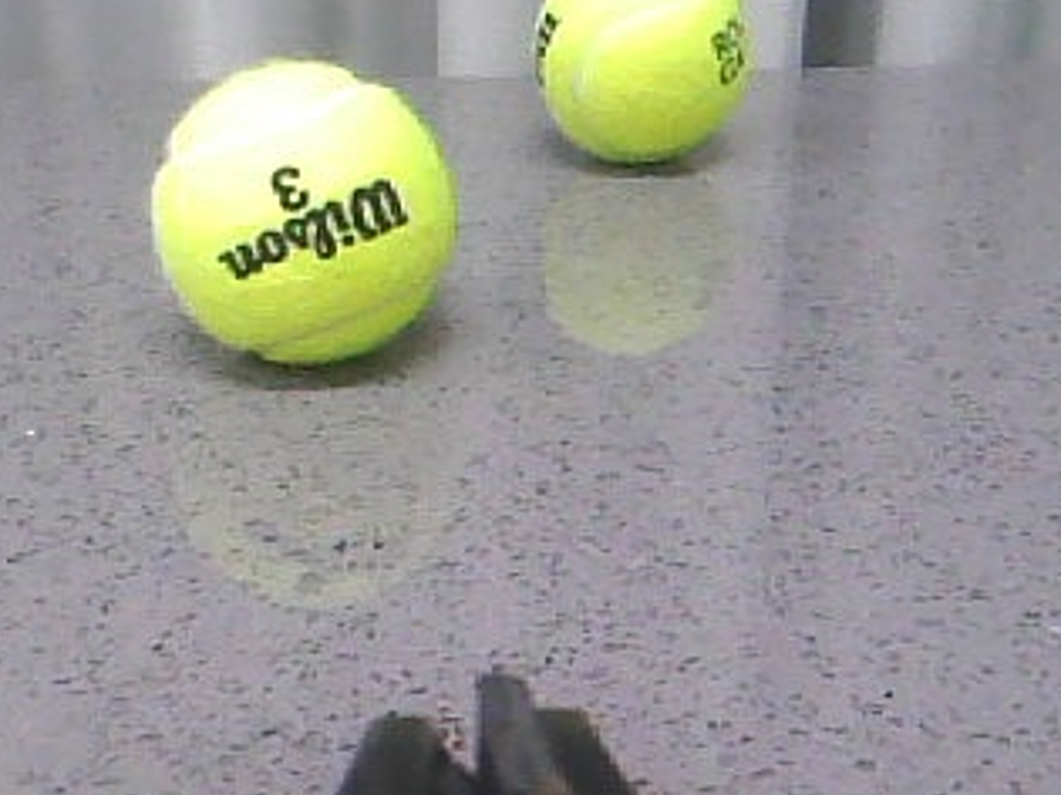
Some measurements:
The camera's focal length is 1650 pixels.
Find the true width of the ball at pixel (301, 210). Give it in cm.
Somewhere near 6.7 centimeters.
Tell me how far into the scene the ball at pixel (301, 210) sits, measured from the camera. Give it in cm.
About 34.7 centimeters.
